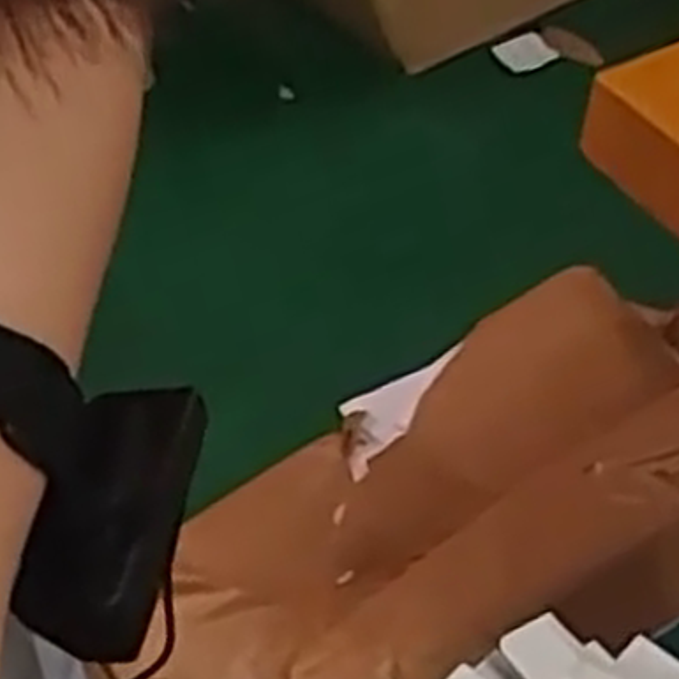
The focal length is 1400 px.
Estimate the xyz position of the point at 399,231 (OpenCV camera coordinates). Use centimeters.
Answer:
(8.9, -15.7, 208.8)

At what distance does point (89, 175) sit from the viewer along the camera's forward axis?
36.2 cm

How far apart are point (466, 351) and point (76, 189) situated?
3.312ft

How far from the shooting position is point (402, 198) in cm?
208.1

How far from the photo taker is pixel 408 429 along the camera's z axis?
1.283 metres

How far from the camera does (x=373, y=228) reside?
2.094m

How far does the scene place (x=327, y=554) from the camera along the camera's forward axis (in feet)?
3.764

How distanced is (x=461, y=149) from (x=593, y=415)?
35.72 inches

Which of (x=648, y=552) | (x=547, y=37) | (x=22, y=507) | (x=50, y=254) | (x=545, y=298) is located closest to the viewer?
(x=22, y=507)

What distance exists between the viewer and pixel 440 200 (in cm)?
207.1

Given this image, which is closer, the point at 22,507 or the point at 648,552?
the point at 22,507

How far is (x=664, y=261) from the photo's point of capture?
1872mm

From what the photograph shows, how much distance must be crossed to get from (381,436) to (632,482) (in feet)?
1.022

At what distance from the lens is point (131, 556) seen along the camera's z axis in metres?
0.334

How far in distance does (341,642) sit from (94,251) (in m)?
0.596

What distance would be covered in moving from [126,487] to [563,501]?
748 mm

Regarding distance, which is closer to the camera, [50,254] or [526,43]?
[50,254]

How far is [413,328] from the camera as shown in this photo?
2.059m

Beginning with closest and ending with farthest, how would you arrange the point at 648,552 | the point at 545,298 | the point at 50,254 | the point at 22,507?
the point at 22,507 < the point at 50,254 < the point at 648,552 < the point at 545,298

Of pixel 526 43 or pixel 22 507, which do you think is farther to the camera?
pixel 526 43

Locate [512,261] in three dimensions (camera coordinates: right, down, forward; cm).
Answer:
(24.8, -11.0, 201.9)

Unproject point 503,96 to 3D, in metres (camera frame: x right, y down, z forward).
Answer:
(0.234, -0.343, 2.026)

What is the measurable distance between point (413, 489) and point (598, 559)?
0.259 m
